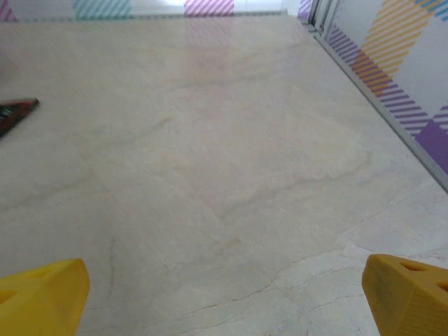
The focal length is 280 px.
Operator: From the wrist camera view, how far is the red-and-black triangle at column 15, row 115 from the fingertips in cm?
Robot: 28.6
